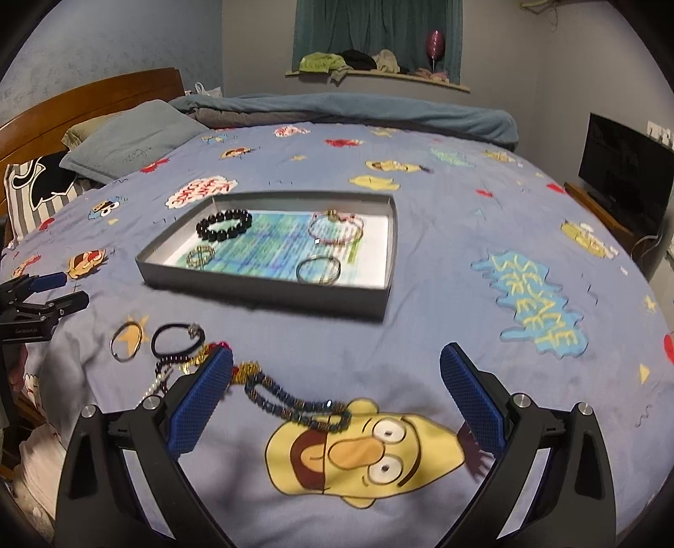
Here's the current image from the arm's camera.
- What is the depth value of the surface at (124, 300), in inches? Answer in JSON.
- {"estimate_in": 9.3}
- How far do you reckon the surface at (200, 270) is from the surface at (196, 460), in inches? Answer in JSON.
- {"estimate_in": 6.6}
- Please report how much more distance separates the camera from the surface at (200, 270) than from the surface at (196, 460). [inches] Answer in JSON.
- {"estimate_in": 3.7}
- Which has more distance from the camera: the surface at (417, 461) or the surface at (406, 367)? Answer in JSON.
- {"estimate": "surface at (406, 367)"}
